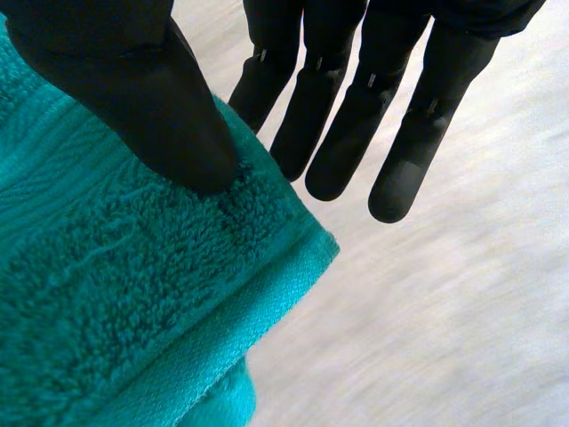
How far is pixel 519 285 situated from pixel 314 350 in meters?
0.30

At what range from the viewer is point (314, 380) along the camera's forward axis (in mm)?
450

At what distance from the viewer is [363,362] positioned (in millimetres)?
456

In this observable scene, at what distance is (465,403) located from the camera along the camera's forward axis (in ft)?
1.49

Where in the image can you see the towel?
(116, 294)

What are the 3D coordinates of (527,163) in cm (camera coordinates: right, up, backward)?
(35.1, 6.7, -49.5)

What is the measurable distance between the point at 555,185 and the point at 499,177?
0.08 metres

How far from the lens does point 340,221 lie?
1.574 feet

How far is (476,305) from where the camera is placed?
0.47m

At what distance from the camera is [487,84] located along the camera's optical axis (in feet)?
1.65

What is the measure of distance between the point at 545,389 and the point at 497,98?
1.319ft

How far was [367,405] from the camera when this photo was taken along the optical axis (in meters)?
0.45

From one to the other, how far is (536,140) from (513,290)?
0.709 ft

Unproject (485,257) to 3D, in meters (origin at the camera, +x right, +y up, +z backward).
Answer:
(0.282, -0.065, -0.479)

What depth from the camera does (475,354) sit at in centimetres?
46.2
